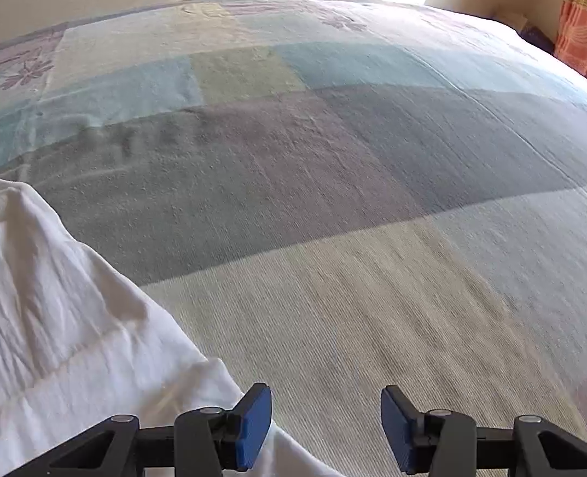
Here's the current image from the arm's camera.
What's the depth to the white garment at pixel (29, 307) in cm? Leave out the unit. 22.5
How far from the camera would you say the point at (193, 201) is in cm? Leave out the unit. 30.4
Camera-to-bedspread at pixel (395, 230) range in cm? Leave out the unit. 29.5
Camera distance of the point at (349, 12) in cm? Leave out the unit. 83.9
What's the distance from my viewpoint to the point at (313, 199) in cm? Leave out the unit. 31.3
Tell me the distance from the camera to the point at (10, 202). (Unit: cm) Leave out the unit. 30.1
